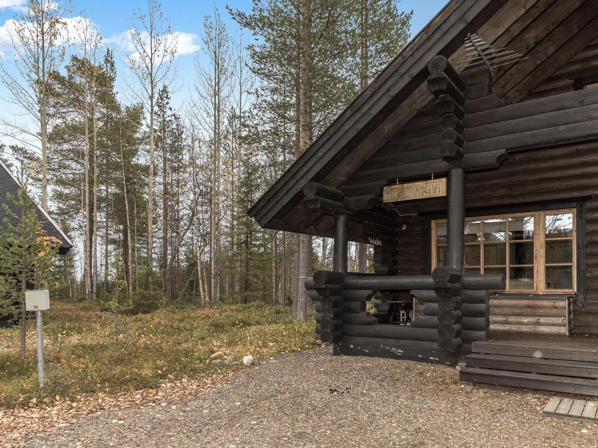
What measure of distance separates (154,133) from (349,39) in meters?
14.2

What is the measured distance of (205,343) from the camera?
9.69 m

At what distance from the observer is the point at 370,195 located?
26.2 feet

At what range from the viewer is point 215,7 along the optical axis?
72.4 ft

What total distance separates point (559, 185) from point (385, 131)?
11.5ft

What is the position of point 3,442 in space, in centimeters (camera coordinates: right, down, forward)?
(-320, 237, 437)

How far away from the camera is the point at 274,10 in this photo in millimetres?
14453

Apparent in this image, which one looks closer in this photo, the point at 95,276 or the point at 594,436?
the point at 594,436

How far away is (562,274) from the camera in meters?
7.84

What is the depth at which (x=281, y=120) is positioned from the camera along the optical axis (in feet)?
56.0

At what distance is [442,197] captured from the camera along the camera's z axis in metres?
9.34

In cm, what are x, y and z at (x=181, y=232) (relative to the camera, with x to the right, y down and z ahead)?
(-796, 58, 2734)

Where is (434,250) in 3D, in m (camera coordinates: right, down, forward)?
(3.20, 0.62, 9.58)

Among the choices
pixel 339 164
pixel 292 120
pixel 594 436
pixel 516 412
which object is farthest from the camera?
pixel 292 120

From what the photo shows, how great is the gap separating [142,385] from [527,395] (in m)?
5.61

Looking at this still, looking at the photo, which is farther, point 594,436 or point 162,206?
point 162,206

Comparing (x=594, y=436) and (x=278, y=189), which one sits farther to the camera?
(x=278, y=189)

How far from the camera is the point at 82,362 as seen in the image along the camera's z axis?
750 centimetres

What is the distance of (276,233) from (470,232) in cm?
1542

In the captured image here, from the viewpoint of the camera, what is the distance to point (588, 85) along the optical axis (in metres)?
7.64

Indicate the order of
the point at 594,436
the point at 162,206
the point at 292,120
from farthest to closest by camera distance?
1. the point at 162,206
2. the point at 292,120
3. the point at 594,436

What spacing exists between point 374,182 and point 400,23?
13.3 metres

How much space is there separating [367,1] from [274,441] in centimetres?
1821
